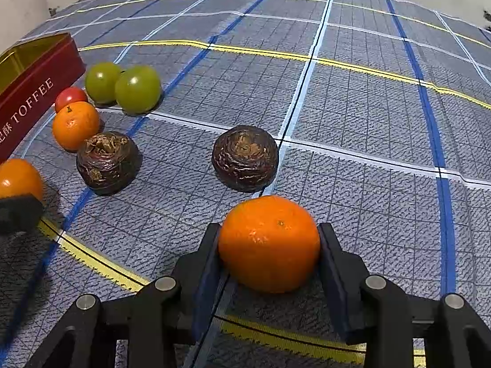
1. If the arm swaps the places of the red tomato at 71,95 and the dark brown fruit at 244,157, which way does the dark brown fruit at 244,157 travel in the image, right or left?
Left.
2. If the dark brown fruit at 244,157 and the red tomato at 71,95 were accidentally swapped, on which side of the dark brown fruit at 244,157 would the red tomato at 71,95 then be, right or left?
Right.
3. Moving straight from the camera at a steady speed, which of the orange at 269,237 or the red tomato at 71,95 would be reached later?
The red tomato.
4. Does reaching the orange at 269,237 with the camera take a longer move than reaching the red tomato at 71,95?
No.
